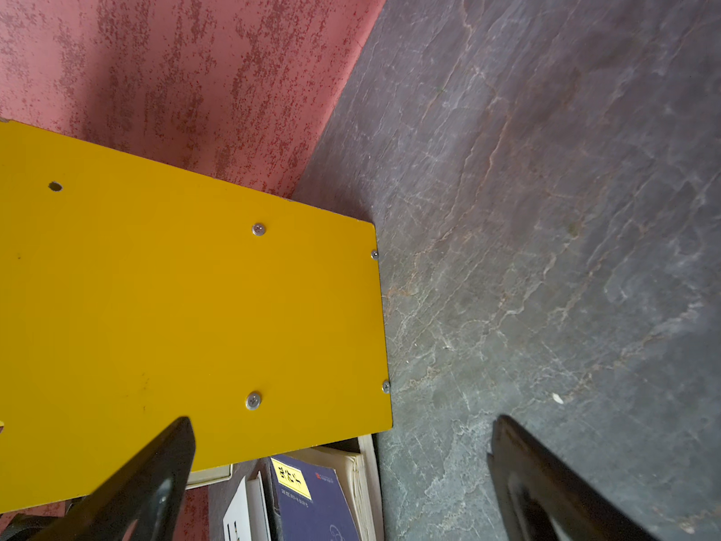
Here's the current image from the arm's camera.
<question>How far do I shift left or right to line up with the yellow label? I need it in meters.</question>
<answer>0.053 to the left</answer>
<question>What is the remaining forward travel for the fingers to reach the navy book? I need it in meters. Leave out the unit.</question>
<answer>0.119</answer>
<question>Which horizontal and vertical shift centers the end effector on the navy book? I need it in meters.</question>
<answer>0.025 to the left, then 0.264 down</answer>
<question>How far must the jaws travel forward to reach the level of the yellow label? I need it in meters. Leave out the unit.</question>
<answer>0.149</answer>
